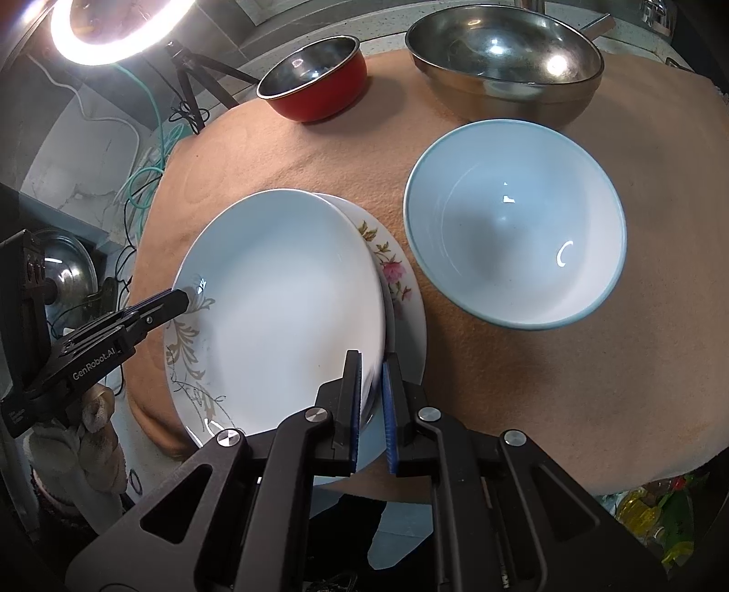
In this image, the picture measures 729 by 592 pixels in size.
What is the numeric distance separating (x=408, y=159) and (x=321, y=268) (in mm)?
105

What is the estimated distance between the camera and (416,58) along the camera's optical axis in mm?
131

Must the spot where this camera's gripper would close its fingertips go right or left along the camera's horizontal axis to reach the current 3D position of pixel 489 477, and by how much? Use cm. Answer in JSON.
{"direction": "right", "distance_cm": 3.5}

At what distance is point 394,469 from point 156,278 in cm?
36.1

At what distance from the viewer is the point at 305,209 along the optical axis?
0.519 ft

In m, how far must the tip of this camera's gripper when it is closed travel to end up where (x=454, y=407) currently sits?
0.063

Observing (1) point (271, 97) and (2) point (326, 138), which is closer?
(1) point (271, 97)

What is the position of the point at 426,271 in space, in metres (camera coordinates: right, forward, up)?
(0.025, 0.113, 0.007)

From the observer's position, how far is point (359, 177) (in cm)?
20.4

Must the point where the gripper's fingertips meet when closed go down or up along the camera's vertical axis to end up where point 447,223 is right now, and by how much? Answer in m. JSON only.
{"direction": "up", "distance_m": 0.070}

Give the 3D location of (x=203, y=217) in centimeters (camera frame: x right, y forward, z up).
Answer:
(-18.1, 27.0, 7.9)

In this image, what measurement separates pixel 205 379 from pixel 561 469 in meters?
0.218

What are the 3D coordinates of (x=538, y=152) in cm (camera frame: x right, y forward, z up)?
(9.3, 11.7, 7.3)

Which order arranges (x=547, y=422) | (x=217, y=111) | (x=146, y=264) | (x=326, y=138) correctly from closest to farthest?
(x=547, y=422) → (x=326, y=138) → (x=146, y=264) → (x=217, y=111)

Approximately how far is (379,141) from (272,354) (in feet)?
0.599

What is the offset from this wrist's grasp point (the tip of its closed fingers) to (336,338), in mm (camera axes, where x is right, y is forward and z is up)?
(-19, 35, 7)

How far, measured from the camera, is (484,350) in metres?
0.149

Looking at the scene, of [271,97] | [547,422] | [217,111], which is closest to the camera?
[547,422]

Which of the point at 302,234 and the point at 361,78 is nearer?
the point at 302,234

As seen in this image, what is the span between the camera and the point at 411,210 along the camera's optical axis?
0.408ft

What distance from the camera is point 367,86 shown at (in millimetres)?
234

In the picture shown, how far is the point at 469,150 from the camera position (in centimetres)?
13.0

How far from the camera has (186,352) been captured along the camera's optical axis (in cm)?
18.3

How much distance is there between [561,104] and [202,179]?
1.235ft

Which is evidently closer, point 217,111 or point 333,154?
point 333,154

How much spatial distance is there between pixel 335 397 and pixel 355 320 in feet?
0.231

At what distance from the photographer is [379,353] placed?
0.379 ft
